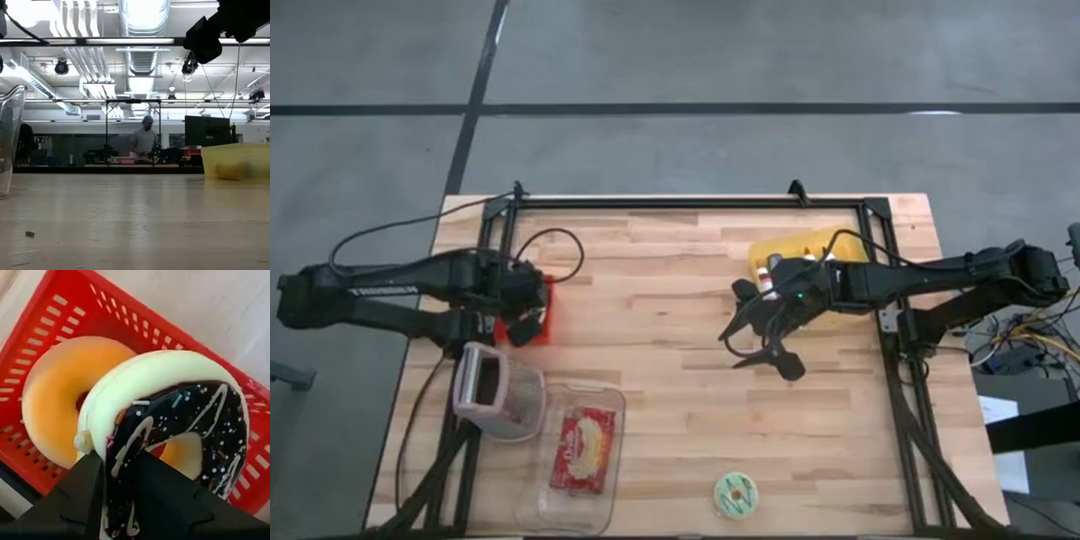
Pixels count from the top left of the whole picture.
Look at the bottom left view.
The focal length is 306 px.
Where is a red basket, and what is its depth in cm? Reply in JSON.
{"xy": [68, 319], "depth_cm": 17.8}
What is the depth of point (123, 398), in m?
0.095
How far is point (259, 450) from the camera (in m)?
0.153
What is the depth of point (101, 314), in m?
0.185
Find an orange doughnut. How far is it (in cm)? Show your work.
Location: (59, 395)
Edges: (36, 446), (96, 337)
Span in the image = sqrt((96 - 36)**2 + (446 - 337)**2) = 124 px
Physical span ~ 7.3 cm
Depth = focal length * physical span / span in the image = 306 * 7.3 / 124 = 18.0 cm
